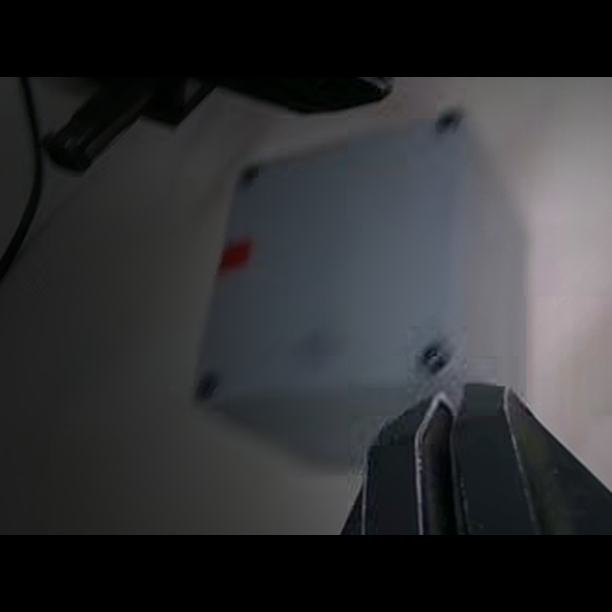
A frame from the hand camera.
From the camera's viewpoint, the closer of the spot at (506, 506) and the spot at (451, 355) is the spot at (506, 506).
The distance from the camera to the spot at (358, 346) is 159 millimeters.
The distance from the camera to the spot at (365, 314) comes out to 164 millimeters.
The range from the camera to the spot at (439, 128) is 184 millimeters.
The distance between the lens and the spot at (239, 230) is 197 millimeters.
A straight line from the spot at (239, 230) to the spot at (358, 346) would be 55 millimeters long.
